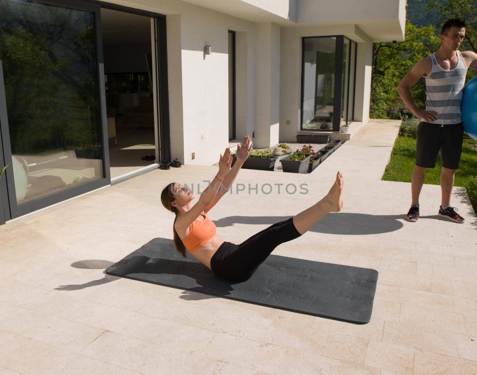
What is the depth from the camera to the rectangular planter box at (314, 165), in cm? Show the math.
Opposite edges: (307, 171), (320, 158)
True size parallel to the image plane ≈ 31.7 cm
Apparent size = √((320 − 307)² + (171 − 158)²) = 18 px
Focal length ≈ 450 px
Distance = focal length × true size ÷ apparent size = 450 × 31.7 ÷ 18 = 792.5 cm
